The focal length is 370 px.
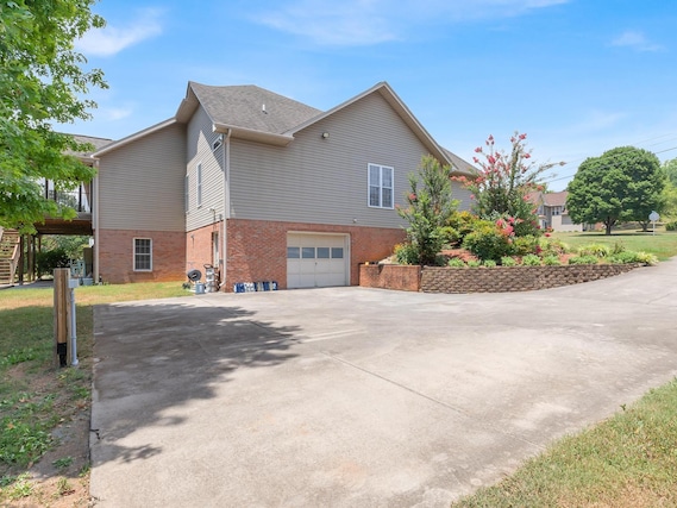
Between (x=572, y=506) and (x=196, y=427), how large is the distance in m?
2.90

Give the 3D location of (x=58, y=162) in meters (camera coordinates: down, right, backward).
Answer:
(-1.80, -5.49, -7.17)

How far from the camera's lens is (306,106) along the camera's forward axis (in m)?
19.8

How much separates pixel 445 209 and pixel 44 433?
13.7 metres

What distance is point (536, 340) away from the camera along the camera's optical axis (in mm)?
6152

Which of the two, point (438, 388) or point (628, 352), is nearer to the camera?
point (438, 388)

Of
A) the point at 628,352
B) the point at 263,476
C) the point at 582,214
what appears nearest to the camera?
the point at 263,476

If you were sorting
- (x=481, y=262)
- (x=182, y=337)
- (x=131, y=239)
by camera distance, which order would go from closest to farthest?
(x=182, y=337) < (x=481, y=262) < (x=131, y=239)

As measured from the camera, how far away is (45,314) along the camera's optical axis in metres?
9.50

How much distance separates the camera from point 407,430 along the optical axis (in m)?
3.27

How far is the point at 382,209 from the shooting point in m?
18.0

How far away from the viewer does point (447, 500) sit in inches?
91.9

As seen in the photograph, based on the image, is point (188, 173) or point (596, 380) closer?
point (596, 380)

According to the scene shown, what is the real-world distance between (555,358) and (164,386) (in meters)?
5.17

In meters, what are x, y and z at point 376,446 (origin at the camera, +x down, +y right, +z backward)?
(1.56, 0.31, -3.00)

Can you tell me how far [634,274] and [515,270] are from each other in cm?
463

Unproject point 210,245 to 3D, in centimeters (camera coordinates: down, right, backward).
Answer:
(-36, -548, -1568)

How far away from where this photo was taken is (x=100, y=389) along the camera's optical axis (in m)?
4.29

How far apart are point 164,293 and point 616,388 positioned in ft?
45.0

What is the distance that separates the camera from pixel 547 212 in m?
61.6

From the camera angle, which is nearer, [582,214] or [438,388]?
[438,388]

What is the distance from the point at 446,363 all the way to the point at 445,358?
8.5 inches

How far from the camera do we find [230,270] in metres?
14.0
